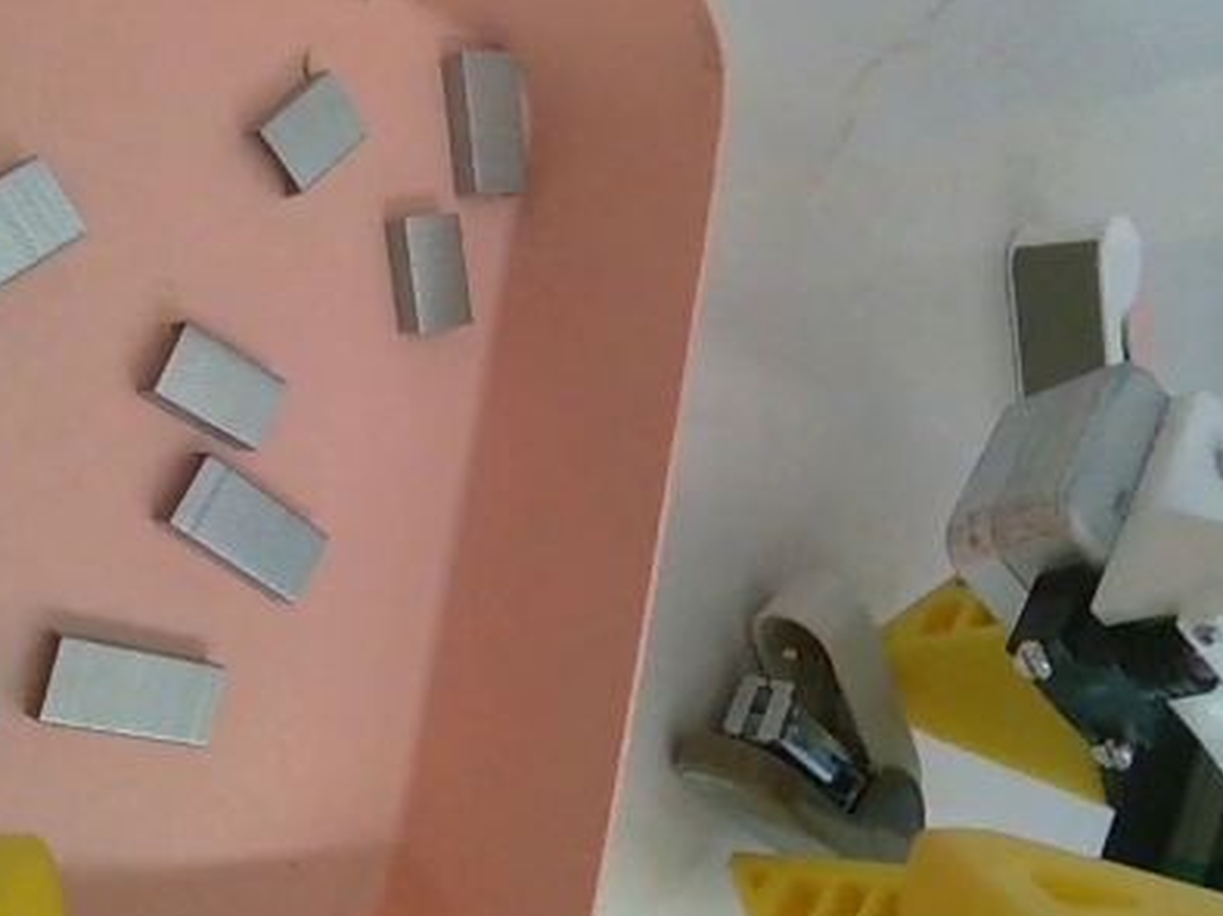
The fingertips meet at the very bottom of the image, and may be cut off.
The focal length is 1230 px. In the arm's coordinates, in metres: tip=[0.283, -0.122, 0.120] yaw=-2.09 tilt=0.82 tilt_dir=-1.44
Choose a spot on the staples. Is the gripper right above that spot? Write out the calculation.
Staples: at (218, 383)
Where the gripper would land: (12, 696)
Error right in the picture: about 0.031 m
Error up in the picture: about 0.045 m
Picture right, in the arm's axes = (cos(yaw), sin(yaw)) = (cos(-2.09), sin(-2.09)) = (-0.496, -0.868)
Picture up, in the arm's axes = (-sin(yaw), cos(yaw)) = (0.868, -0.496)
Move = error right * picture right + error up * picture up = 0.031 * (-0.496, -0.868) + 0.045 * (0.868, -0.496) = (0.024, -0.049) m
Goal = tip + move = (0.283, -0.122) + (0.024, -0.049) = (0.307, -0.171) m
Length of the move = sqrt(0.024^2 + (-0.049)^2) = 0.055 m
Lined up (within 0.02 m)? 0.055 >= 0.02, so no
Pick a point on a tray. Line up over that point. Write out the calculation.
Tray: at (631, 504)
Where the gripper would land: (12, 696)
Error right in the picture: about 0.086 m
Error up in the picture: about 0.025 m
Picture right, in the arm's axes = (cos(yaw), sin(yaw)) = (cos(-2.09), sin(-2.09)) = (-0.496, -0.868)
Picture up, in the arm's axes = (-sin(yaw), cos(yaw)) = (0.868, -0.496)
Move = error right * picture right + error up * picture up = 0.086 * (-0.496, -0.868) + 0.025 * (0.868, -0.496) = (-0.021, -0.087) m
Goal = tip + move = (0.283, -0.122) + (-0.021, -0.087) = (0.262, -0.209) m
Length of the move = sqrt((-0.021)^2 + (-0.087)^2) = 0.089 m
Lined up before moving (within 0.02 m)? 0.089 >= 0.02, so no
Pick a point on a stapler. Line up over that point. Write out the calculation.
Stapler: at (808, 737)
Where the gripper would land: (12, 696)
Error right in the picture: about 0.161 m
Error up in the picture: about -0.027 m
Picture right, in the arm's axes = (cos(yaw), sin(yaw)) = (cos(-2.09), sin(-2.09)) = (-0.496, -0.868)
Picture up, in the arm's axes = (-sin(yaw), cos(yaw)) = (0.868, -0.496)
Move = error right * picture right + error up * picture up = 0.161 * (-0.496, -0.868) + (-0.027) * (0.868, -0.496) = (-0.103, -0.126) m
Goal = tip + move = (0.283, -0.122) + (-0.103, -0.126) = (0.180, -0.248) m
Length of the move = sqrt((-0.103)^2 + (-0.126)^2) = 0.163 m
Lined up before moving (within 0.02 m)? 0.163 >= 0.02, so no
